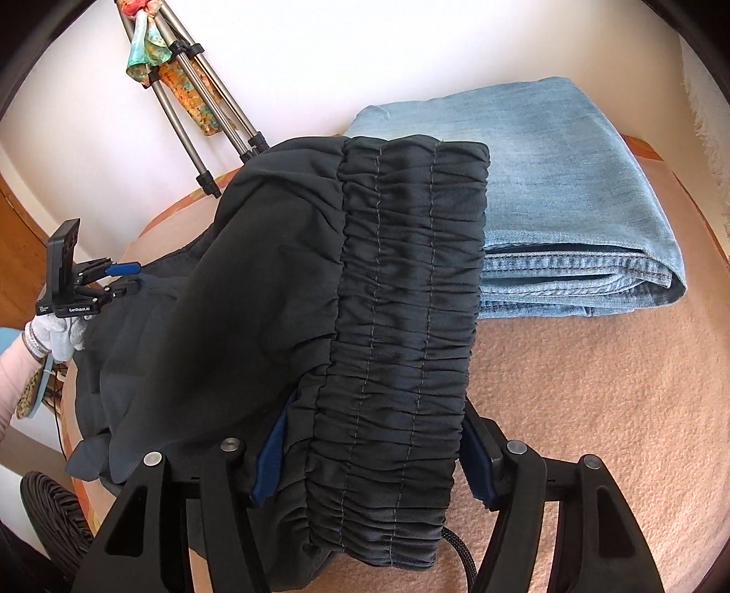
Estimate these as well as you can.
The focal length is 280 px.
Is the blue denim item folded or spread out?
The blue denim is folded.
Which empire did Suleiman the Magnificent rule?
Suleiman the Magnificent ruled the Ottoman Empire.
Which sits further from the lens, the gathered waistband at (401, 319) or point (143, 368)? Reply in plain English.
Seen from the camera, of point (143, 368) and the gathered waistband at (401, 319) the further one is point (143, 368).
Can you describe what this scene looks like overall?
A dark garment with an elastic band is held up by a gripper over a pinkish-beige, fuzzy surface, with blue denim lying behind it. On the left, a gloved hand holds another black gripper near the far end of the garment. The legs of a tripod with colorful cloth hanging on it stand near a white wall.
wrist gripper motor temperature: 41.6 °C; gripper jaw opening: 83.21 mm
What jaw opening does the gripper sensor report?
83.21 mm
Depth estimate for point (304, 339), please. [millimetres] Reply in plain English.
Point (304, 339) appears at a camera distance of 105 mm.
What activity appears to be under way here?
Handling or folding clothes
